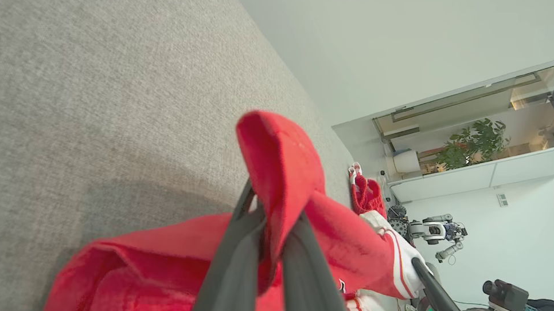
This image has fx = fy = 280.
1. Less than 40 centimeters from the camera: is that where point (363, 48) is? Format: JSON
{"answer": false}
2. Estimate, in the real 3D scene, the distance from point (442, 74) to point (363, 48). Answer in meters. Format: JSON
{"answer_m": 0.237}
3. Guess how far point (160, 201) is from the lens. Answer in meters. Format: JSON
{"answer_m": 0.139}
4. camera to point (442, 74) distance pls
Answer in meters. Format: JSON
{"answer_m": 0.774}
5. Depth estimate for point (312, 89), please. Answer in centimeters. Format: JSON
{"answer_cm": 84.8}
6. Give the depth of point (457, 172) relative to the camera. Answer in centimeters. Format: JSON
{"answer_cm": 291.1}
